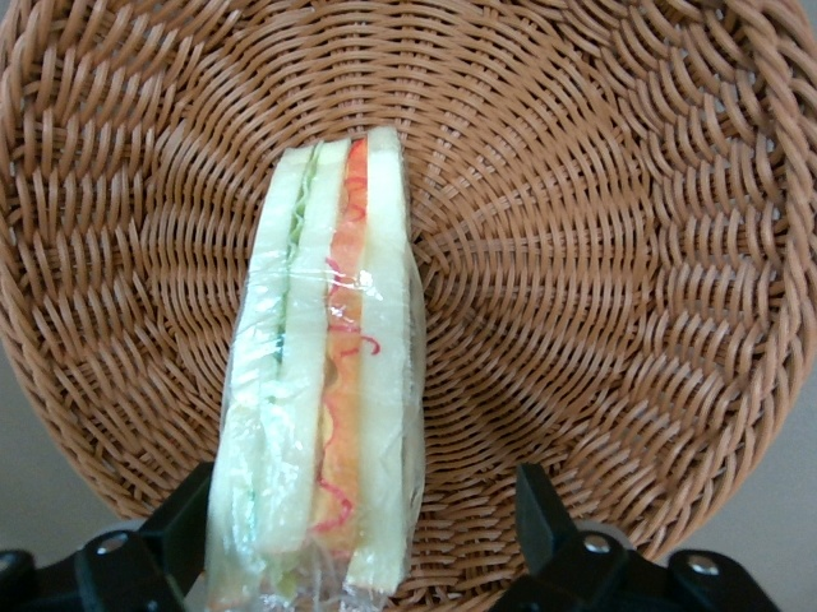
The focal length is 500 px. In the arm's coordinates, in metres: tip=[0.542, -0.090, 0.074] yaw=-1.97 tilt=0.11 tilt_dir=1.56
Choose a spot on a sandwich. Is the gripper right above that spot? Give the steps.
Sandwich: at (326, 383)
Where the gripper would land: (375, 471)
Error right in the picture ≈ -0.008 m
Error up in the picture ≈ 0.039 m
Picture right, in the arm's axes = (cos(yaw), sin(yaw)) = (cos(-1.97), sin(-1.97)) = (-0.389, -0.921)
Picture up, in the arm's axes = (-sin(yaw), cos(yaw)) = (0.921, -0.389)
Move = error right × picture right + error up × picture up = -0.008 × (-0.389, -0.921) + 0.039 × (0.921, -0.389) = (0.039, -0.008) m
Target = tip + move = (0.542, -0.090) + (0.039, -0.008) = (0.581, -0.098) m
Length of the move = √(0.039² + (-0.008)²) = 0.040 m
Lined up (within 0.02 m)? 0.040 ≥ 0.02, so no
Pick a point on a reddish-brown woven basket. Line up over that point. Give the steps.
Reddish-brown woven basket: at (600, 254)
Where the gripper would land: (375, 471)
Error right in the picture ≈ 0.084 m
Error up in the picture ≈ 0.066 m
Picture right, in the arm's axes = (cos(yaw), sin(yaw)) = (cos(-1.97), sin(-1.97)) = (-0.389, -0.921)
Picture up, in the arm's axes = (-sin(yaw), cos(yaw)) = (0.921, -0.389)
Move = error right × picture right + error up × picture up = 0.084 × (-0.389, -0.921) + 0.066 × (0.921, -0.389) = (0.028, -0.103) m
Target = tip + move = (0.542, -0.090) + (0.028, -0.103) = (0.570, -0.193) m
Length of the move = √(0.028² + (-0.103)²) = 0.107 m
Already lined up (within 0.02 m)? 0.107 ≥ 0.02, so no
